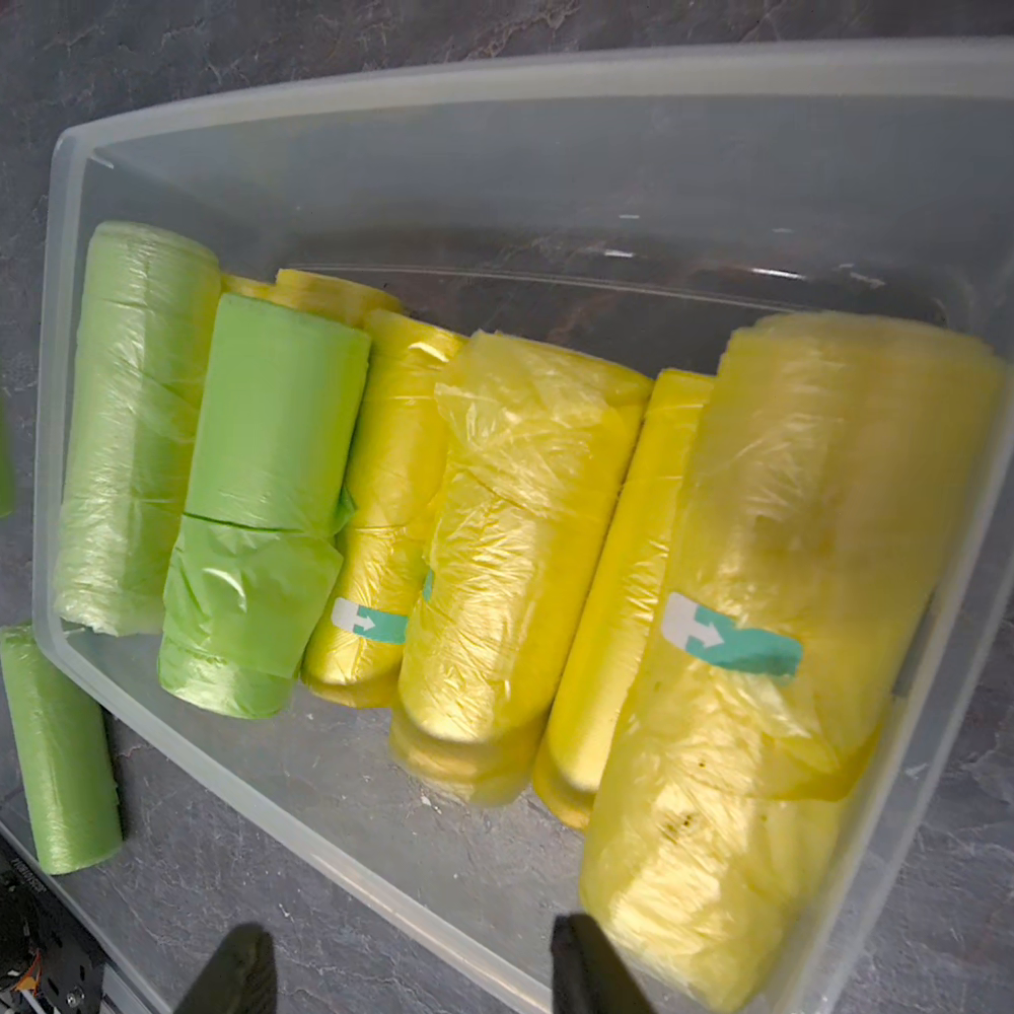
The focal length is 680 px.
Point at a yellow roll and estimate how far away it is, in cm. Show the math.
Location: (830, 475)
Opposite edges: (671, 982), (881, 319)
Size in the image = √((881 - 671)² + (982 - 319)²) = 695 px
Actual size ≈ 13.4 cm
Distance = focal length · actual size / size in the image = 680 · 13.4 / 695 = 13.1 cm
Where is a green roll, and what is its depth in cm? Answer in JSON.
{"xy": [53, 712], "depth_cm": 41.0}
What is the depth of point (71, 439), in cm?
25.9
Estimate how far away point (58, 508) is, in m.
0.275
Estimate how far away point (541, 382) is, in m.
0.191
